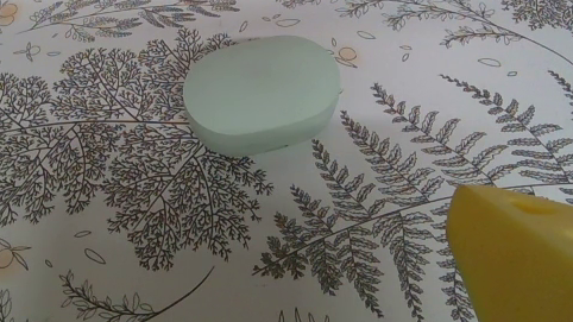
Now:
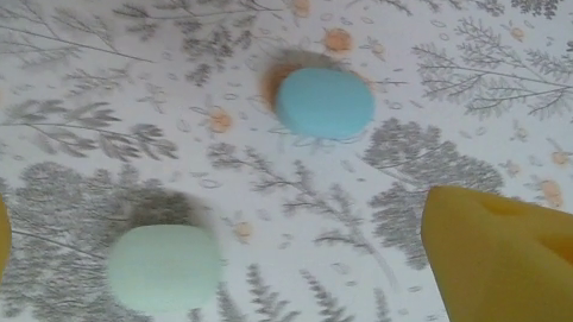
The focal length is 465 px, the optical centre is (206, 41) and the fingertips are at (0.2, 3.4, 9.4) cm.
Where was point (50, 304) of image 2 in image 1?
[126, 186]
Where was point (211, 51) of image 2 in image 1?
out of view
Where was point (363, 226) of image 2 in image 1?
[496, 16]
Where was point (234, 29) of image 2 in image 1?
out of view
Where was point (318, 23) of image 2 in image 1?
out of view
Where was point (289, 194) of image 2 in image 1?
[388, 9]
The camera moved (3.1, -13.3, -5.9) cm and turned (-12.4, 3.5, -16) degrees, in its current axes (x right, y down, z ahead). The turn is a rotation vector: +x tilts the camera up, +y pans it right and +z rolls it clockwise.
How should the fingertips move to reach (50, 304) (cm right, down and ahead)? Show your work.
Same point in image 1: (126, 186)
Lens distortion: small
Corrected for the turn = (126, 186) rotated by (12.4, -3.5, 16) degrees = (78, 53)
Shift in y = 53 - 304 = -251 px
Pixels from centre = 53 - 41 = 12 px
Depth = (focal length * move down - pixels from centre * move ahead) / shift = (465 * (-13.3) - 12 * (-5.9)) / (-251) = (-6184.5 - (-70.8)) / (-251) = -6113.7 / (-251) = 24.4 cm
Right of the camera ≈ -8.2 cm
Down from the camera ≈ 14.1 cm
From the fingertips = (right, down, depth) - fingertips = (-8.2, 14.1, 24.4) - (0.2, 3.4, 9.4) = (-8.4, 10.7, 15.0) cm
Between the fingers? no
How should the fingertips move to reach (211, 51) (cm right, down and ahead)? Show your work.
Same point in image 1: out of view, so can't triangulate
Estimated depth ≈ 31.9 cm
Right of the camera = (x - centre x) * depth / focal length = (211 - 206) * 31.9 / 465 = 0.3 cm
Down from the camera = (y - centre y) * depth / focal length = (51 - 41) * 31.9 / 465 = 0.7 cm
From the fingertips = (right, down, depth) - fingertips = (0.3, 0.7, 31.9) - (0.2, 3.4, 9.4) = (0.1, -2.7, 22.5) cm
Between the fingers? no
